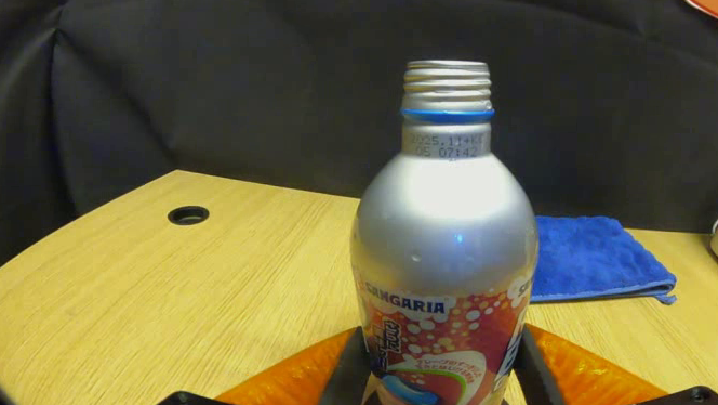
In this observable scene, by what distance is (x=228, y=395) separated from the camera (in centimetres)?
9.0

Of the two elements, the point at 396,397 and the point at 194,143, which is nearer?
the point at 396,397

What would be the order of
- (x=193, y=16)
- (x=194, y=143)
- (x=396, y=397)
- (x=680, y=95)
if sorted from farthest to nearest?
(x=194, y=143) > (x=193, y=16) > (x=680, y=95) > (x=396, y=397)

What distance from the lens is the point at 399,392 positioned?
113mm

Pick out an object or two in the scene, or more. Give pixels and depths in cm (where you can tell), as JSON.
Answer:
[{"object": "towel", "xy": [597, 259], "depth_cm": 29.3}, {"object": "water bottle", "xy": [443, 264]}]

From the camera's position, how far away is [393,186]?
3.63 inches

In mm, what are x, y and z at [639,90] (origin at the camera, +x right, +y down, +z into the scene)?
(321, -149, 285)

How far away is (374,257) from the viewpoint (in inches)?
3.67

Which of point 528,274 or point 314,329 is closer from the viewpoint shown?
point 528,274

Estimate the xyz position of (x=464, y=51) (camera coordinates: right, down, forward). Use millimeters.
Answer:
(106, -182, 322)

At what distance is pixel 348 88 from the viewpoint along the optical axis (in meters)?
0.378

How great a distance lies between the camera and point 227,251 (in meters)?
0.337

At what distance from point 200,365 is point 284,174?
314mm

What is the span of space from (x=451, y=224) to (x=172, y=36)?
51.4 cm

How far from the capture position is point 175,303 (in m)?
0.255

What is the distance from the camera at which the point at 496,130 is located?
1.178 feet

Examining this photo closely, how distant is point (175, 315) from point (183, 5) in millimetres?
439

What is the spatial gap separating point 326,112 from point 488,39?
8.20 inches
